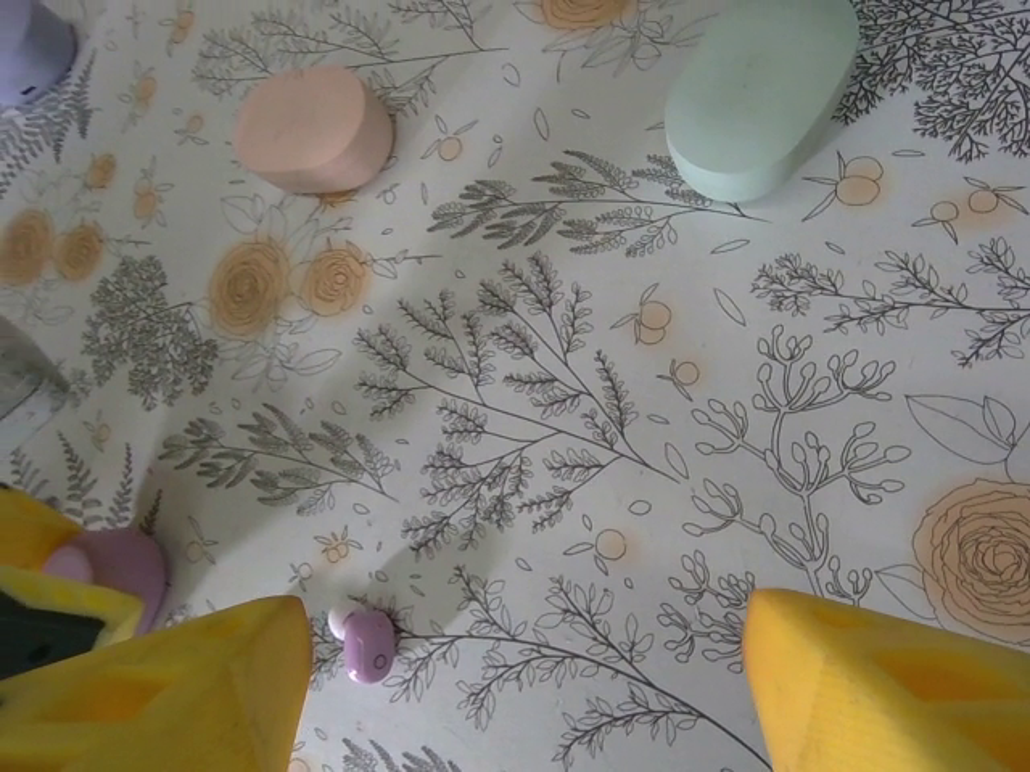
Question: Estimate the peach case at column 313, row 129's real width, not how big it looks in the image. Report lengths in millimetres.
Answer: 59 millimetres

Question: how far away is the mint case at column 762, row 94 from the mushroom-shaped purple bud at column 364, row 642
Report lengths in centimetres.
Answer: 19.4 centimetres

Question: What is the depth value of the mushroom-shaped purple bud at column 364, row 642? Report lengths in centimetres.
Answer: 19.2 centimetres

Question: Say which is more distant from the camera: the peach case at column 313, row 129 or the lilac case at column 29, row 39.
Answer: The lilac case

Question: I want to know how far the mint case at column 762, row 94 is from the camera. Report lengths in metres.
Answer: 0.165 metres

